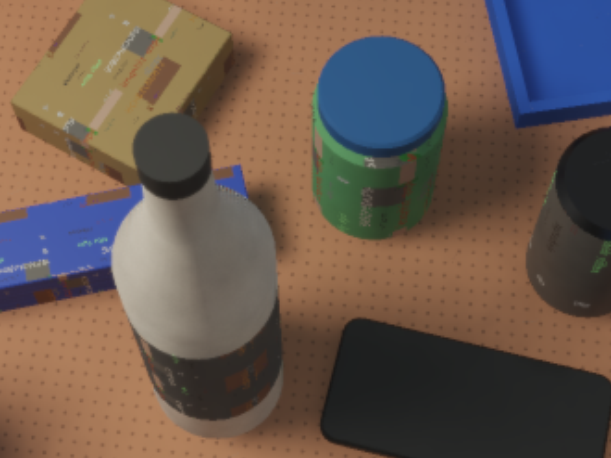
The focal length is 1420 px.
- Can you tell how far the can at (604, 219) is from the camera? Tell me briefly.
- It's about 73.0 cm away.
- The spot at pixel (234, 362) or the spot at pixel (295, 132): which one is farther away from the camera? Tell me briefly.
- The spot at pixel (295, 132) is the more distant one.
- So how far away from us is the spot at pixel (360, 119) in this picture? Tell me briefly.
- The camera is 74.8 cm from the spot at pixel (360, 119).
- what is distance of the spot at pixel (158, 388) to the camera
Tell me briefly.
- It's 76.2 cm away.
